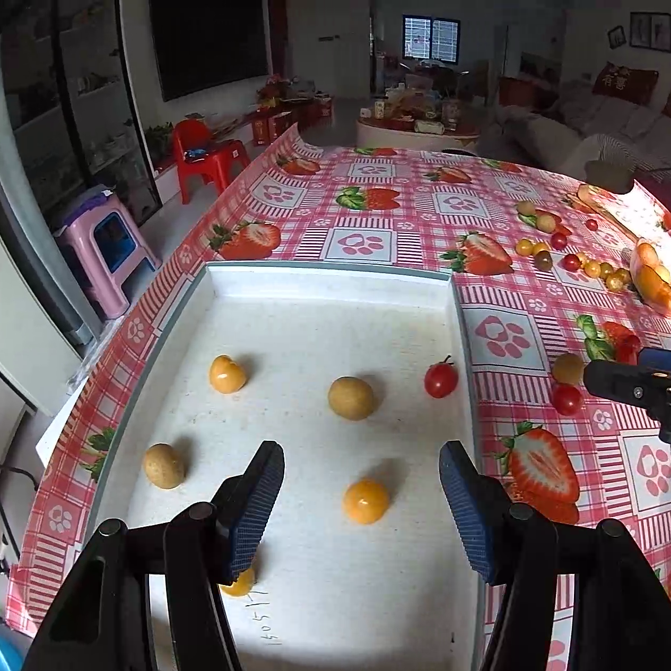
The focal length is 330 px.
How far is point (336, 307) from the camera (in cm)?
26.6
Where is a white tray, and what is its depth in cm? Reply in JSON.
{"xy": [326, 282], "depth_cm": 26.2}
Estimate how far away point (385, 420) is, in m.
0.204
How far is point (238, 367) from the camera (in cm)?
20.6
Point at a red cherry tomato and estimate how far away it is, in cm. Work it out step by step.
Position in the image: (439, 380)
Opposite edges: (424, 388), (457, 370)
Apparent size = √((457 - 424)² + (388 - 370)²) = 38 px
True size ≈ 2.5 cm
Distance = focal length · true size / apparent size = 330 · 2.5 / 38 = 21.7 cm
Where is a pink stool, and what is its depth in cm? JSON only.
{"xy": [103, 249], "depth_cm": 96.5}
